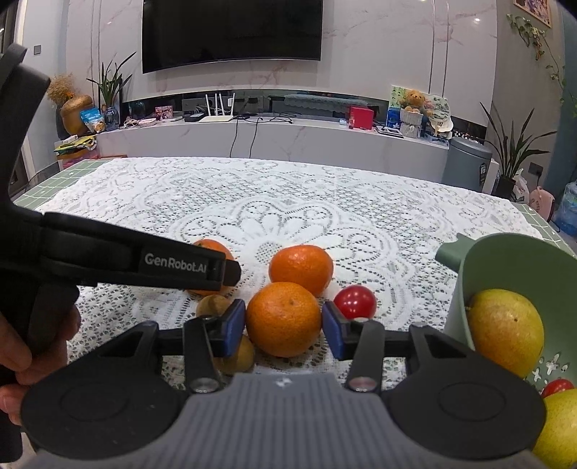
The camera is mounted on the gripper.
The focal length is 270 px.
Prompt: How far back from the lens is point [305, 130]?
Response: 140.3 centimeters from the camera.

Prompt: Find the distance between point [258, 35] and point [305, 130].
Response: Best guess: 68.4 centimeters.

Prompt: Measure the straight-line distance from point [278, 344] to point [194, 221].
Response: Just about 20.9 centimeters.

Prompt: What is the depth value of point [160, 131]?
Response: 151.7 centimeters or so.

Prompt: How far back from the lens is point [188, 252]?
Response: It's roughly 10.5 centimeters from the lens.

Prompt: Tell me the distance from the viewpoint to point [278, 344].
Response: The depth is 13.6 centimeters.

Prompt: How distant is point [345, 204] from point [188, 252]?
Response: My estimate is 27.8 centimeters.

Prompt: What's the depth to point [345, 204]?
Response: I'd estimate 35.0 centimeters.

